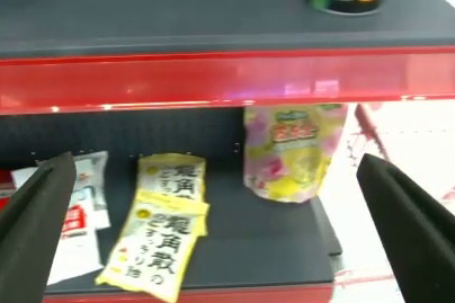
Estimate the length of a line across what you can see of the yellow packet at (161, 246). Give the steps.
True size ≈ 12.3 cm
Opposite edges: (122, 231), (188, 258)
Size in pixels = √((188 − 122)² + (258 − 231)²) = 71 px
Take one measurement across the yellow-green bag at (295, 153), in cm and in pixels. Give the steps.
True size ≈ 15.2 cm
Opposite edges: (244, 153), (333, 153)
Size in pixels = 333 − 244 = 89 px
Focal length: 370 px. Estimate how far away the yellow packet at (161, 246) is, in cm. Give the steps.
Depth = focal length × true size ÷ size in pixels = 370 × 12.3 ÷ 71 = 64.1 cm
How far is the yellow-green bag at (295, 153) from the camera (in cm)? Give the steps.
Depth = focal length × true size ÷ size in pixels = 370 × 15.2 ÷ 89 = 63.2 cm
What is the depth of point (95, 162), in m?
0.720
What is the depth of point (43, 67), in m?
0.272
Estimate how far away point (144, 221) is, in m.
0.641
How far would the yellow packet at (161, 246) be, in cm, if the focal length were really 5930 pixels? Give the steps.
Depth = focal length × true size ÷ size in pixels = 5930 × 12.3 ÷ 71 = 1027.3 cm
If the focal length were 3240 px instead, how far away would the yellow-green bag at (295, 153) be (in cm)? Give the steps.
Depth = focal length × true size ÷ size in pixels = 3240 × 15.2 ÷ 89 = 553.3 cm
